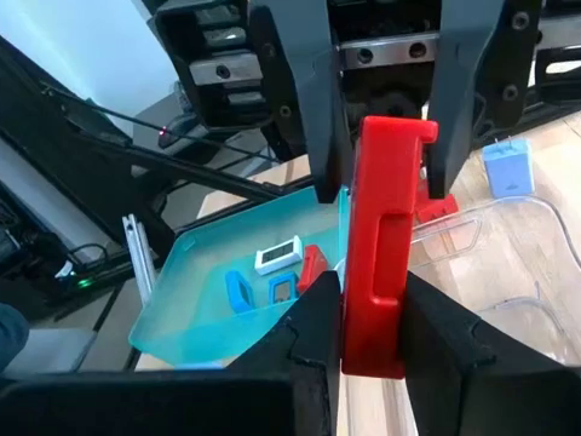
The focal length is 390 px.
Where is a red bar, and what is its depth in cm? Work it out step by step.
Pixel: (393, 137)
Opposite edges: (364, 374), (400, 119)
Span in the image = √((400 - 364)² + (374 - 119)²) = 258 px
Actual span ≈ 5.8 cm
Depth = focal length · actual span / span in the image = 390 · 5.8 / 258 = 8.8 cm
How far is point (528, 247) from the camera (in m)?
0.381
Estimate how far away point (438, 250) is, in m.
0.428
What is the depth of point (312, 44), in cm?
12.5
